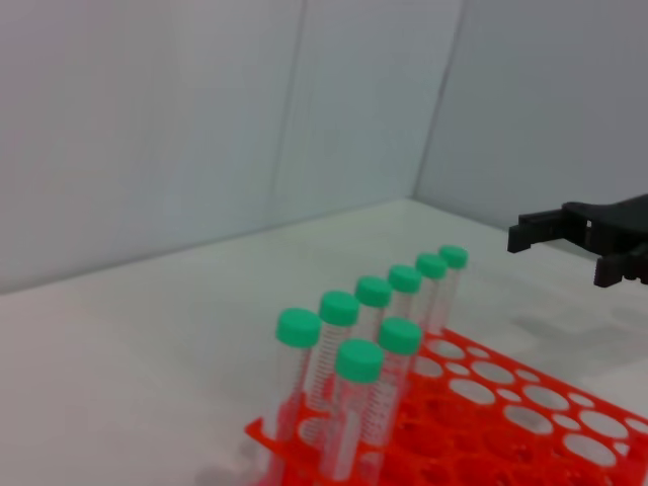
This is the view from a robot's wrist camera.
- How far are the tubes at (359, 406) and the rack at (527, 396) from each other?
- 18.6 cm
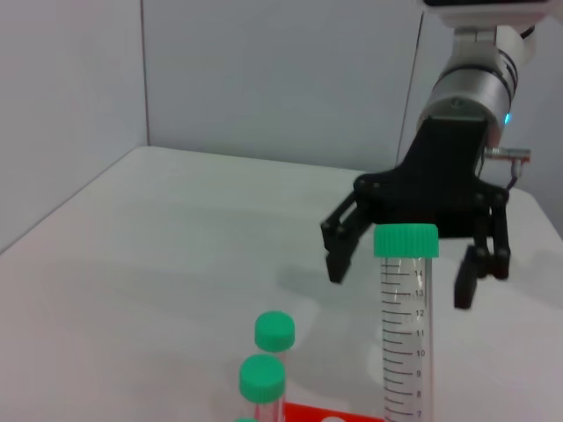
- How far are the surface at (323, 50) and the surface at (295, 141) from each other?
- 13.3 cm
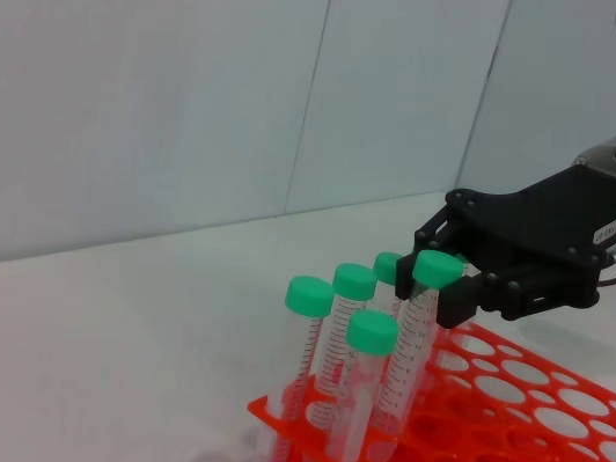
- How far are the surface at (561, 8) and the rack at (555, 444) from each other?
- 69.2 cm
